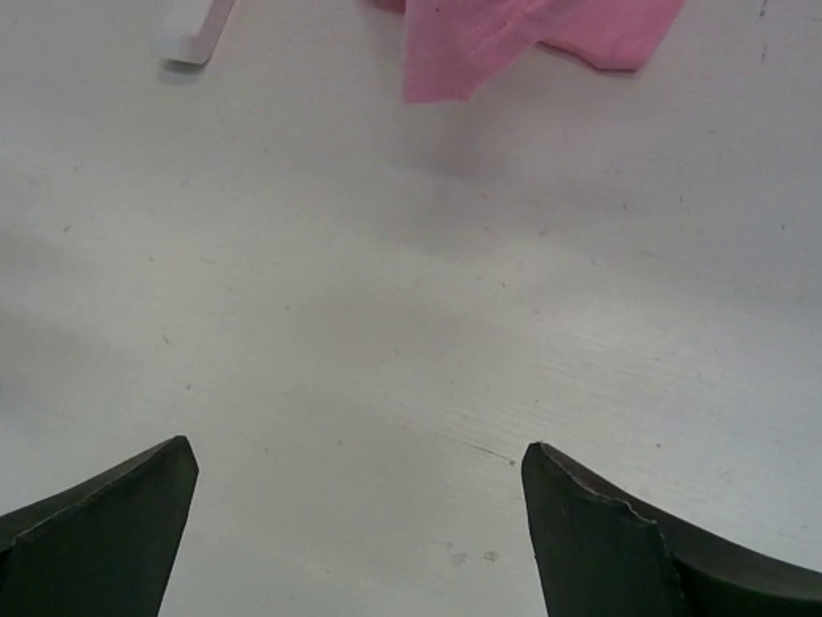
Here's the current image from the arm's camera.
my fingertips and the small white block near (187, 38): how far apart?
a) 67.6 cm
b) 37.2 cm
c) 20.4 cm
b) 37.2 cm
